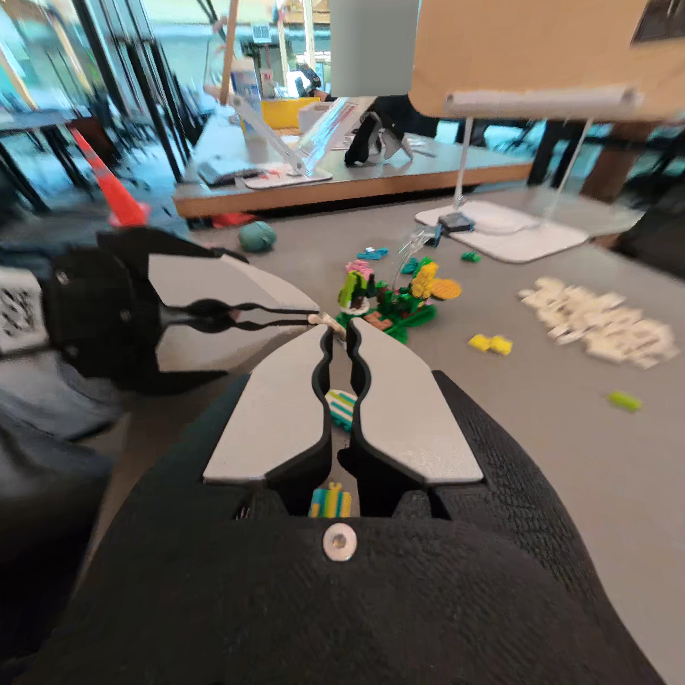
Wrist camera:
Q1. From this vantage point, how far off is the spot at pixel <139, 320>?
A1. 15.8cm

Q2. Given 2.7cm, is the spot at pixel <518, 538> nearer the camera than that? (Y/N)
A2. N

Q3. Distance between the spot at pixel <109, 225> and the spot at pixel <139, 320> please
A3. 346.5cm

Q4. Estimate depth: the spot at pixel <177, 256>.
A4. 14.9cm

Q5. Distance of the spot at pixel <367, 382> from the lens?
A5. 9.1cm

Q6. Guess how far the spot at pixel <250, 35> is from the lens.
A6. 449.3cm

